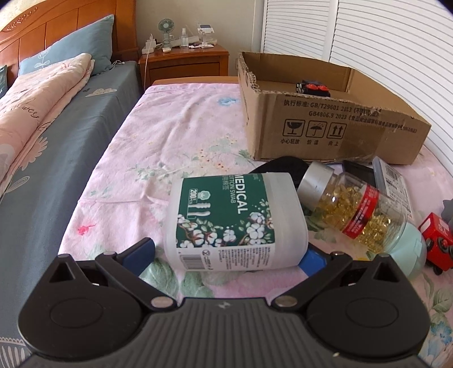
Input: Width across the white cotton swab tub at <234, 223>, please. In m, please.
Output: About 0.079 m.
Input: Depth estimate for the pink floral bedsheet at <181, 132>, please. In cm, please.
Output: About 25.3 cm.
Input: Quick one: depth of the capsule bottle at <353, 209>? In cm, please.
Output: About 12.8 cm.
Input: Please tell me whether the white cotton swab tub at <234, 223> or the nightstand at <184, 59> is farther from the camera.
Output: The nightstand.
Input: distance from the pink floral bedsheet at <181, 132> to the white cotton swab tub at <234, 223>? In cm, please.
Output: About 17.6 cm.
